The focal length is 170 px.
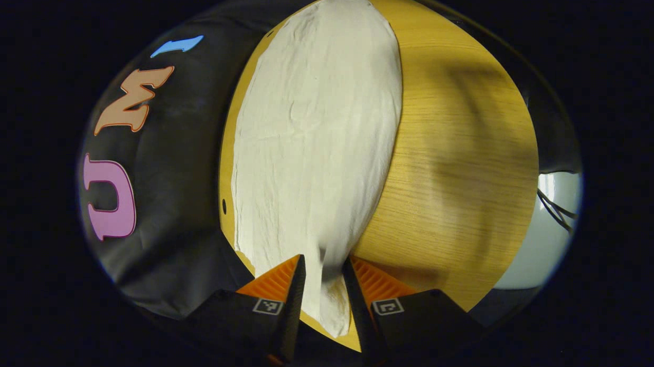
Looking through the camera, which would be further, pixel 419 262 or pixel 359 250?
pixel 359 250

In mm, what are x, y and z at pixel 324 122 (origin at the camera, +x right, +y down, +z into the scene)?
(-3, -64, 146)

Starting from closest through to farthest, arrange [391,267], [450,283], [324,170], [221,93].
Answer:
1. [450,283]
2. [391,267]
3. [324,170]
4. [221,93]

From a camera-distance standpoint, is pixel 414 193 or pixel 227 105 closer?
pixel 414 193

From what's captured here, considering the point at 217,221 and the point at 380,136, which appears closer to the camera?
the point at 380,136

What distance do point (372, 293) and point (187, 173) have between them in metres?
0.663

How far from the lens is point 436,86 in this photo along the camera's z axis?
7.5cm

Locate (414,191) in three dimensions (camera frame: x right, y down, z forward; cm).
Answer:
(5.4, 0.5, 9.4)

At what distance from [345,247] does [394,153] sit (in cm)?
8.6

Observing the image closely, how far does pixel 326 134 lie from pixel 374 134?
50 mm

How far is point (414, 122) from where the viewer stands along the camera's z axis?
91 mm

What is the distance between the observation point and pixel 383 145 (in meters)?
0.105

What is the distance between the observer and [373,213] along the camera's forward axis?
0.379 ft

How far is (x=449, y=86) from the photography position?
2.68 inches

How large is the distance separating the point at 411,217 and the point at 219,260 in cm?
73.5

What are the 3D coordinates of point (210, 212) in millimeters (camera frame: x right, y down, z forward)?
(-468, 130, 554)

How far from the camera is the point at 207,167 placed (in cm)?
53.3

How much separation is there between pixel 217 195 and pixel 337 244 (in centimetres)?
64.2

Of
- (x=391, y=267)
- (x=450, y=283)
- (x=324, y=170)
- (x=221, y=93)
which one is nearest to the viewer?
(x=450, y=283)

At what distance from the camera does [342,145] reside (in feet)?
0.428

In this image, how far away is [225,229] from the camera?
0.512m

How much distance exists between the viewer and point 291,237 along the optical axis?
18.4 cm

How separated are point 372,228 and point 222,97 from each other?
2.471 ft
